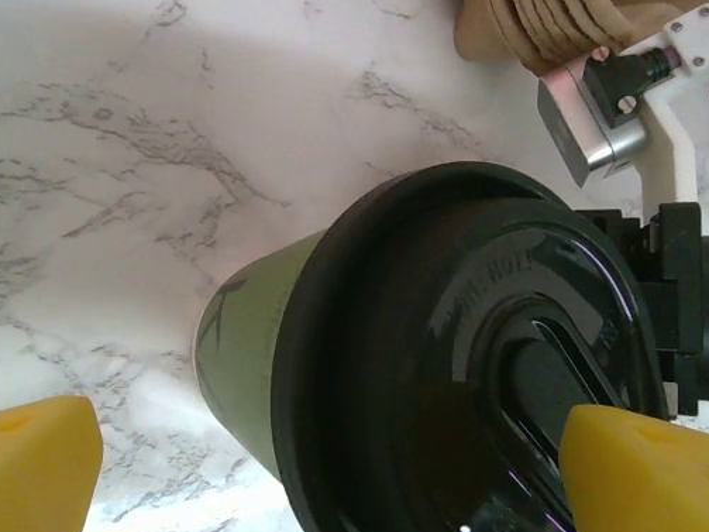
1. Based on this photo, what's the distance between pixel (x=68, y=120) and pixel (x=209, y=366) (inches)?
3.5 inches.
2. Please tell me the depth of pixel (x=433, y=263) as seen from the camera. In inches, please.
3.8 inches.
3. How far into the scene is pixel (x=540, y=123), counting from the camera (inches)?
11.8 inches.
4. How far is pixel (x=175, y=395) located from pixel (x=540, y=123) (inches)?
9.1 inches.
